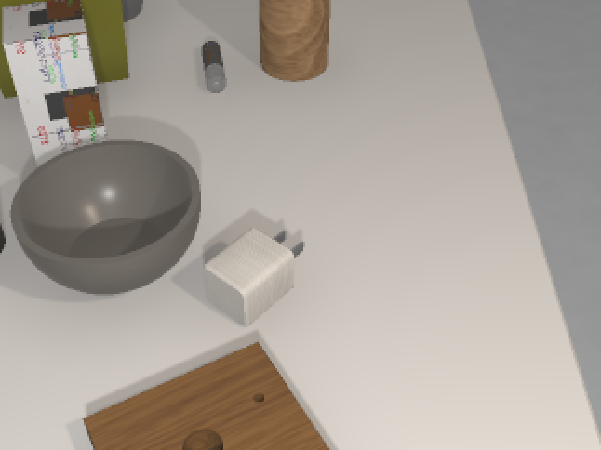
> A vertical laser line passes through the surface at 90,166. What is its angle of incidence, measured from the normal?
81 degrees
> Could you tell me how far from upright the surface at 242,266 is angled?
90 degrees
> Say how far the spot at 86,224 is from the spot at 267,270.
117 mm
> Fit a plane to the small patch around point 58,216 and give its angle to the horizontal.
57 degrees
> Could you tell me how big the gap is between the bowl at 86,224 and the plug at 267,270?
12 mm
